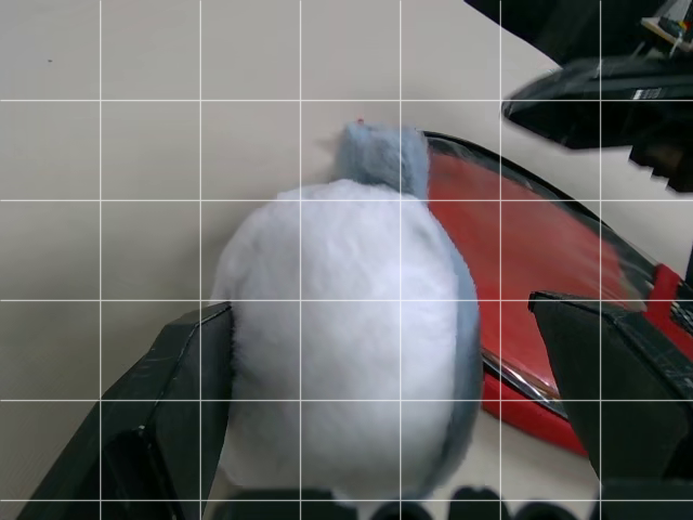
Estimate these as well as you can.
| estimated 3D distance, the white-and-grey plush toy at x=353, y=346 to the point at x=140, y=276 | 3.5 inches |
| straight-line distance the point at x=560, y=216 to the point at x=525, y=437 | 5.5 inches |
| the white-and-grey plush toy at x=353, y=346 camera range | 3.1 inches |
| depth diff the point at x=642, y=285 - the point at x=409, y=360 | 5.8 inches |
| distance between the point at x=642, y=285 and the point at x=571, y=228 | 1.8 inches |
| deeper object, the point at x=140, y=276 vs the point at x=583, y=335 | the point at x=140, y=276 |
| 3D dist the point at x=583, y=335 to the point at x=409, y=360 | 1.4 inches |
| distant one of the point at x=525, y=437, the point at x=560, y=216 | the point at x=560, y=216 |
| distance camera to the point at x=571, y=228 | 9.5 inches |
